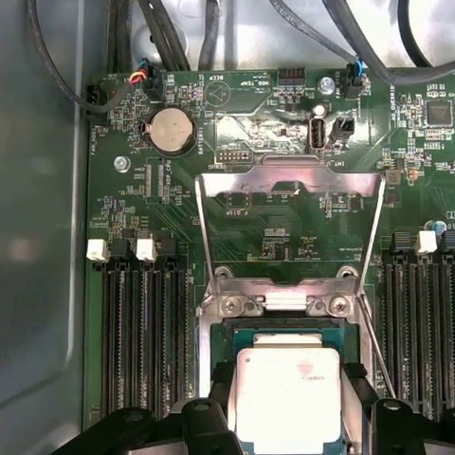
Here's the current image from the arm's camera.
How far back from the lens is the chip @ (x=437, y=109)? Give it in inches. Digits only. 6.7
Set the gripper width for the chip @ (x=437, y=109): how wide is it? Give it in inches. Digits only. 0.4
